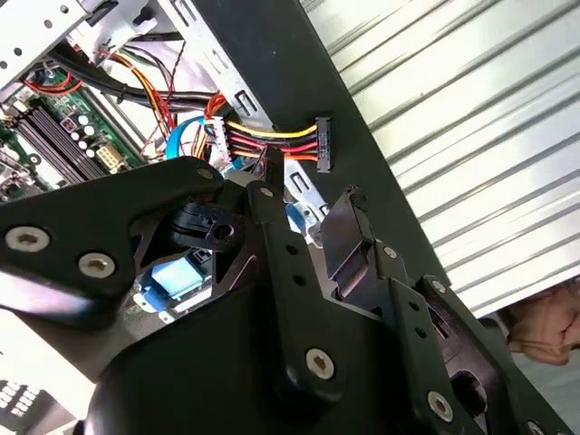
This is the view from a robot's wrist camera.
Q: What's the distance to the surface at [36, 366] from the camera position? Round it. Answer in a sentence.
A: It's 6 centimetres away.
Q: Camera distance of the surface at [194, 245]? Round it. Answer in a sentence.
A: I'd estimate 10 centimetres.
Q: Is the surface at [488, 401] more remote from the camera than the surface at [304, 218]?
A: no
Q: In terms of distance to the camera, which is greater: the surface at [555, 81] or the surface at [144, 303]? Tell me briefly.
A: Farther: the surface at [555, 81]
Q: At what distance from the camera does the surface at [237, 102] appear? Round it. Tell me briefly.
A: Estimated at 17 centimetres.
